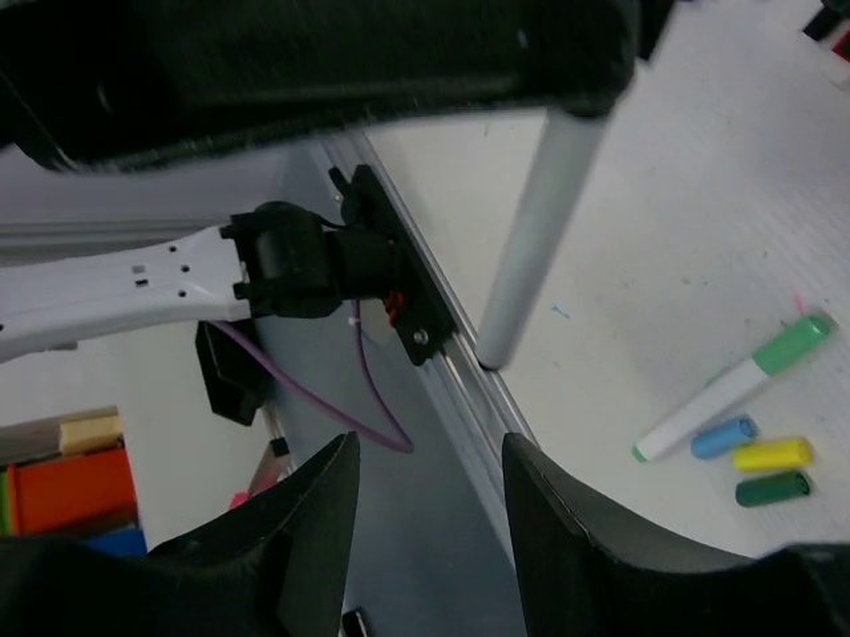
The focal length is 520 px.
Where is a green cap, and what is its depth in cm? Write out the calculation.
Position in the image: (810, 331)
Edges: (760, 367), (826, 320)
Size in pixels = √((826 − 760)² + (367 − 320)²) = 81 px
True size ≈ 3.4 cm
Distance from the camera = focal length × true size / size in pixels = 520 × 3.4 / 81 = 21.8 cm
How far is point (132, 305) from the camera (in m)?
0.351
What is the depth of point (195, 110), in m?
0.079
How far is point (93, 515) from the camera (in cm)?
211.3
